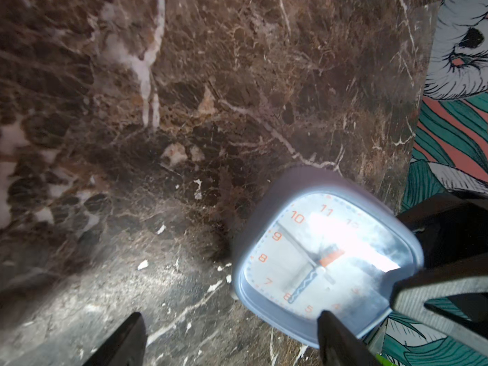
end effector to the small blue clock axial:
3.8 centimeters
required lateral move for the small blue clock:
right
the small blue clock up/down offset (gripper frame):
up by 0.5 centimeters
